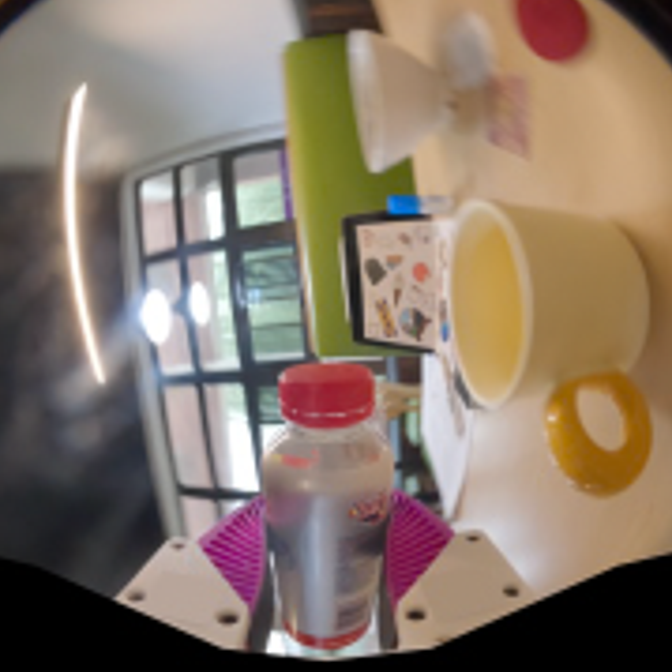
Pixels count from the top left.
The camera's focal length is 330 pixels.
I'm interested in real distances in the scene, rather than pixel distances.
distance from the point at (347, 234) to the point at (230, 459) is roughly 313.7 centimetres
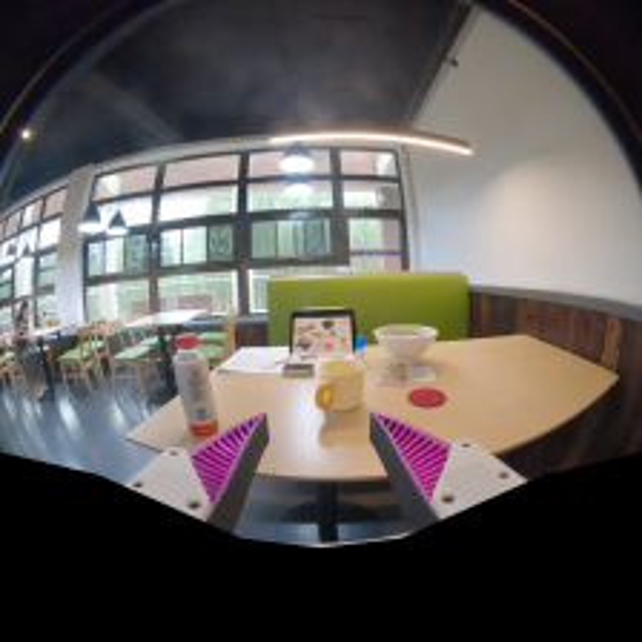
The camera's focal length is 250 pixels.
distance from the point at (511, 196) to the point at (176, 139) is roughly 381.3 centimetres
